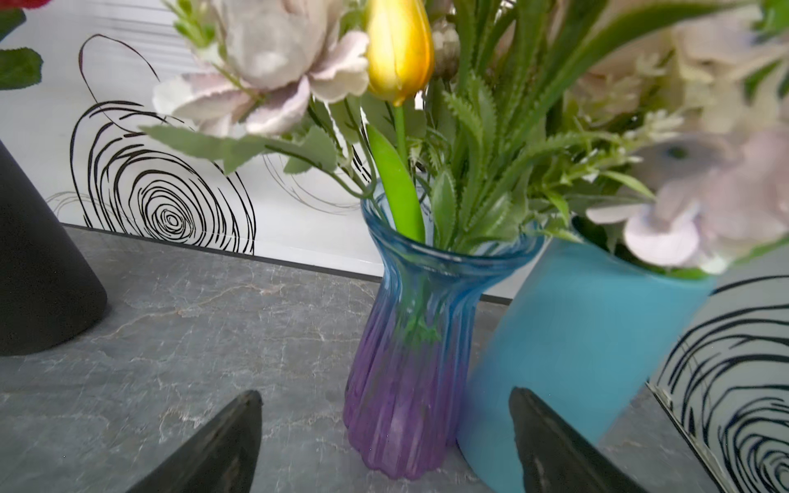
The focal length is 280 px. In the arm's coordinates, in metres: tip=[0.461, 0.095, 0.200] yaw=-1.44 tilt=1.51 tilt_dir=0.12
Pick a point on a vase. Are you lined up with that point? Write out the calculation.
Vase: at (410, 333)
Spot straight below the gripper: below the picture
Error right in the picture: about 0.021 m
Error up in the picture: about 0.075 m
Picture right, in the arm's axes = (cos(yaw), sin(yaw)) = (cos(-1.44), sin(-1.44)) = (0.130, -0.991)
Picture up, in the arm's axes = (-sin(yaw), cos(yaw)) = (0.991, 0.130)
Move = error right * picture right + error up * picture up = 0.021 * (0.130, -0.991) + 0.075 * (0.991, 0.130) = (0.077, -0.011) m
Target = tip + move = (0.461, 0.095) + (0.077, -0.011) = (0.538, 0.084) m
Length of the move = sqrt(0.077^2 + (-0.011)^2) = 0.078 m
Lined up (within 0.02 m)? 0.078 >= 0.02, so no
